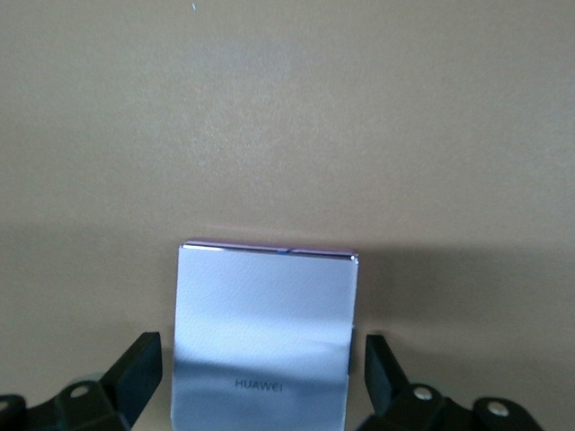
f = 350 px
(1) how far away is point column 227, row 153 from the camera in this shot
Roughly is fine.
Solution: Point column 227, row 153 sits about 16 centimetres away.
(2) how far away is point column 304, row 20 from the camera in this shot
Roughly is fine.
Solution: Point column 304, row 20 sits about 15 centimetres away.
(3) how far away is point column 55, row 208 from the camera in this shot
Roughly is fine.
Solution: Point column 55, row 208 sits about 16 centimetres away.
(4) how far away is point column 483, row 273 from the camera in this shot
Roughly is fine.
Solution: Point column 483, row 273 sits about 15 centimetres away.
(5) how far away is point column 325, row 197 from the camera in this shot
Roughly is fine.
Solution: Point column 325, row 197 sits about 15 centimetres away.
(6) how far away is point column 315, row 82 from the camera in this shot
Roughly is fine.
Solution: Point column 315, row 82 sits about 15 centimetres away.
